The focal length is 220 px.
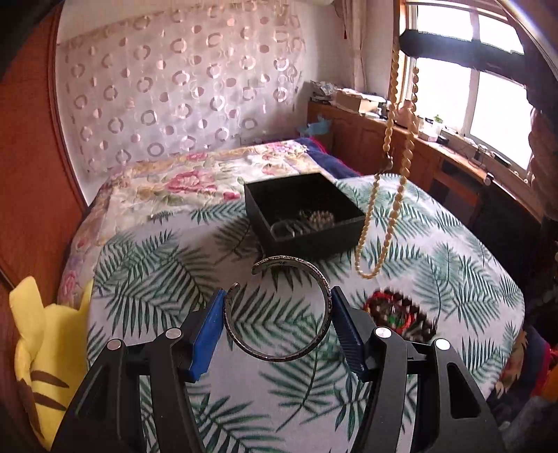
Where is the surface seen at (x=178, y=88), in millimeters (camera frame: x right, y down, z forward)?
(-862, -1276, 1363)

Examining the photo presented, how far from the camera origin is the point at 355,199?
1.256 feet

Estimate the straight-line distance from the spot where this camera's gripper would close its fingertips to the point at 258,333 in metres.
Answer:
0.10

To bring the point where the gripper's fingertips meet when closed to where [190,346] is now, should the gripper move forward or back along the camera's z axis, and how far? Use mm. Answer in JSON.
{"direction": "back", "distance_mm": 63}

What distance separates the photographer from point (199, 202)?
852 millimetres

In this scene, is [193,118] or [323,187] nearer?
[323,187]

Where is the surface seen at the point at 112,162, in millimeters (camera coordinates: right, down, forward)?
(-1542, -692, 1464)

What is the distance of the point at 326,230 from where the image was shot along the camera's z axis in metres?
0.24

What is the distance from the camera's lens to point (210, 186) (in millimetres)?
960

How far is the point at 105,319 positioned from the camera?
18.6cm

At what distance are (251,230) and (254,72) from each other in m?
1.94

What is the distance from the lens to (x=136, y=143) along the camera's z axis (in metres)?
1.49

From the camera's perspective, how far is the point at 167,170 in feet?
3.63

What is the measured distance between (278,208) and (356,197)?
0.16 metres

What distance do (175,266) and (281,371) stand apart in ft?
0.60

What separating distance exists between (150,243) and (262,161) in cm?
102.1

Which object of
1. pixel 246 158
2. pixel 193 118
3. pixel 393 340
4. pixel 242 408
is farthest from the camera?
pixel 193 118

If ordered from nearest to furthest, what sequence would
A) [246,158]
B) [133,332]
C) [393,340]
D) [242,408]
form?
[393,340], [242,408], [133,332], [246,158]

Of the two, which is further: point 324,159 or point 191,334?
point 324,159

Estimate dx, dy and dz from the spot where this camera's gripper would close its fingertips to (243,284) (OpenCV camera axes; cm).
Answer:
(-4.0, 2.0, 11.4)

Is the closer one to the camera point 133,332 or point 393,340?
point 393,340

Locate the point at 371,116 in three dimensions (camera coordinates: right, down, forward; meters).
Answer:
(0.758, -0.978, 1.424)

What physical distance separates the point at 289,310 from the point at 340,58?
2.49m

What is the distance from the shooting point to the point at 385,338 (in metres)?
0.07

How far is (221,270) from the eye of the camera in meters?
0.26

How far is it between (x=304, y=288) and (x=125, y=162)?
2.09 metres

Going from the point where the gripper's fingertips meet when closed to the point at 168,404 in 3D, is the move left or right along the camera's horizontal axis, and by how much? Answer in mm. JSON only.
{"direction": "left", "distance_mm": 30}
